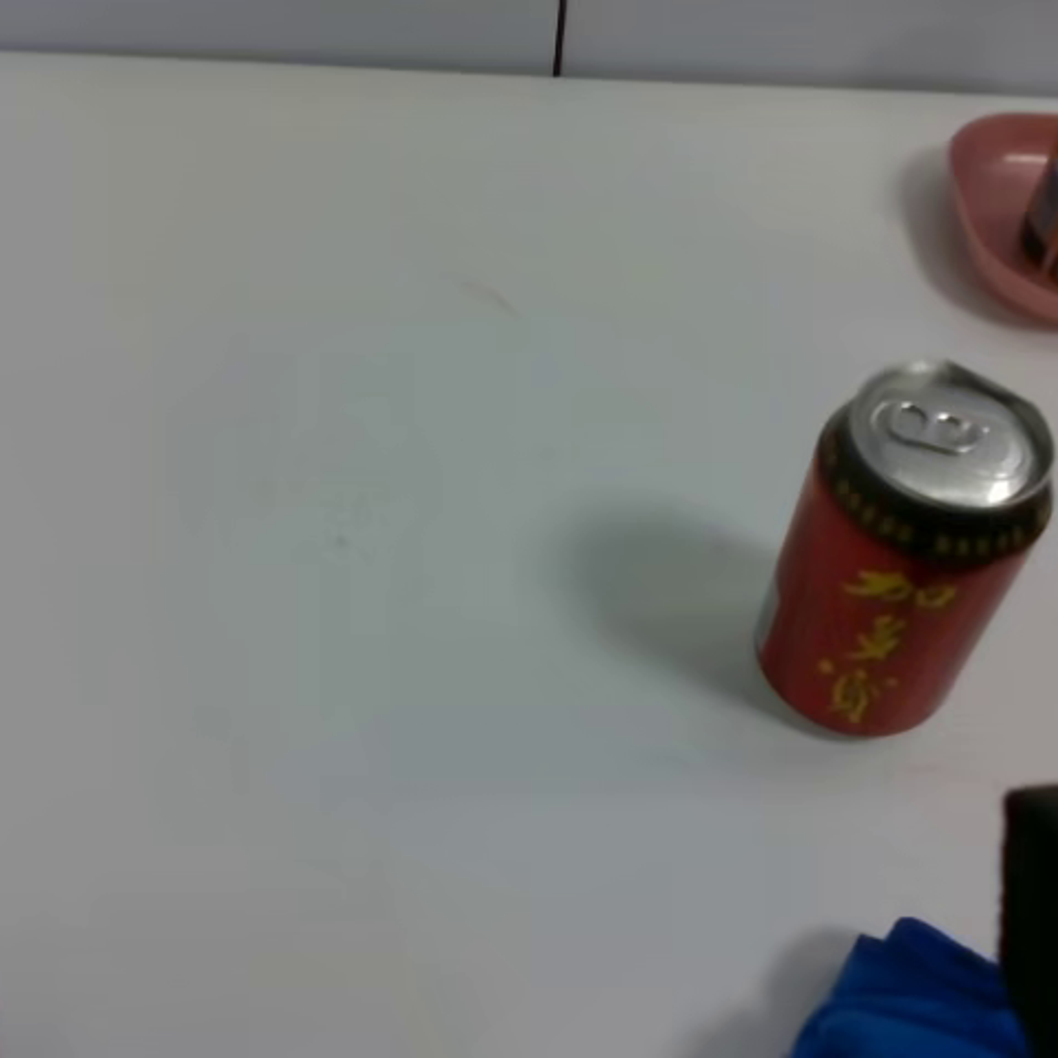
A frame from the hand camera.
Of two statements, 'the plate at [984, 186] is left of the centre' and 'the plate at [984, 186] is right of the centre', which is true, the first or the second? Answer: The second
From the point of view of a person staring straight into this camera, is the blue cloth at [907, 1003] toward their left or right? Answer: Left
